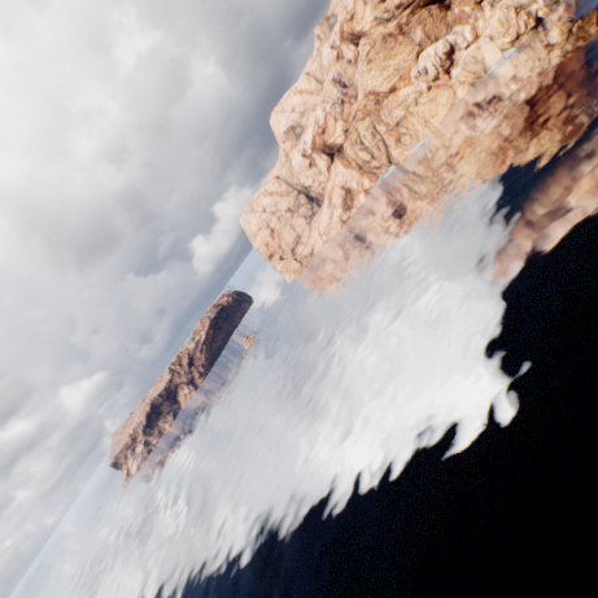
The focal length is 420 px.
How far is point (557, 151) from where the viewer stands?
53.2m

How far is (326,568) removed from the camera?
38879 mm

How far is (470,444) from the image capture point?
34.1 meters

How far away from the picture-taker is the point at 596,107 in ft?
171

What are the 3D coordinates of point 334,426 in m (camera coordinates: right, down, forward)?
(5.00, 17.75, 56.12)

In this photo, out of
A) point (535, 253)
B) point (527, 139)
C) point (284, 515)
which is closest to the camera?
point (535, 253)

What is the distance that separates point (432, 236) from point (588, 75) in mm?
29090

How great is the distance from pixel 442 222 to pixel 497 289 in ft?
88.3

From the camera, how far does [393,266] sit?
75.3 meters

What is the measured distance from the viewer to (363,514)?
130ft

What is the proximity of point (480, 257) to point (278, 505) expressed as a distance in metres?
42.5

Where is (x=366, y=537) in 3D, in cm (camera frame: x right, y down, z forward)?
(645, 2259, 3713)

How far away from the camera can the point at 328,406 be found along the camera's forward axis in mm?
61225

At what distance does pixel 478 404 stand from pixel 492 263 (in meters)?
19.8

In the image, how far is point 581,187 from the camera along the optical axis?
145 ft

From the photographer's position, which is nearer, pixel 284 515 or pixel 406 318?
pixel 284 515

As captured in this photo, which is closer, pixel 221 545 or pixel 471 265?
pixel 471 265

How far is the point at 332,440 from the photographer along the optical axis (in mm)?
53945

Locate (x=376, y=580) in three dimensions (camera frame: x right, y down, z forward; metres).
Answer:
(6.65, 23.84, 32.89)

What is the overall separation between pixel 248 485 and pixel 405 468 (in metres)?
37.6

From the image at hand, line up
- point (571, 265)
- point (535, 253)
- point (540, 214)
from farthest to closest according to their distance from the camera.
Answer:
point (540, 214)
point (535, 253)
point (571, 265)

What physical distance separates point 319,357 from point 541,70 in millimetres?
63867

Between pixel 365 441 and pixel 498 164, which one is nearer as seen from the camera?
pixel 365 441
